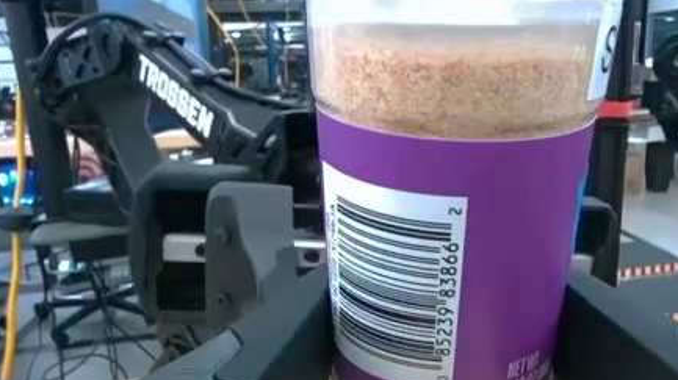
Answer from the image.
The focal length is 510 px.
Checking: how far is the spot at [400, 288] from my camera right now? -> Approximately 75 millimeters.
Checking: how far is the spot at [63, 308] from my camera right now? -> Approximately 2828 millimeters.
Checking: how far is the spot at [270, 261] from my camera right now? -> Approximately 170 millimeters.
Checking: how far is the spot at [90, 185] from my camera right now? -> Approximately 837 millimeters.
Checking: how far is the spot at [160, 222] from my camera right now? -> Approximately 192 millimeters.
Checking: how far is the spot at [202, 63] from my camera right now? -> Approximately 400 millimeters.
